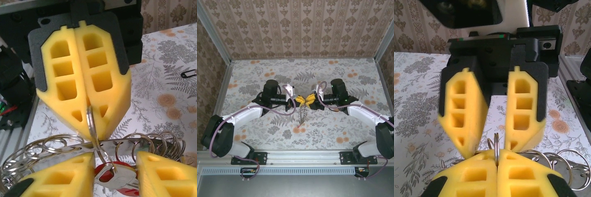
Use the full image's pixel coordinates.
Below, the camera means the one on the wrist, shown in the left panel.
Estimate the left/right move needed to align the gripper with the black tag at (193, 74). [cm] My estimate is 20.4 cm to the right.
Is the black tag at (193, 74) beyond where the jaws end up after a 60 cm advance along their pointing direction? nope
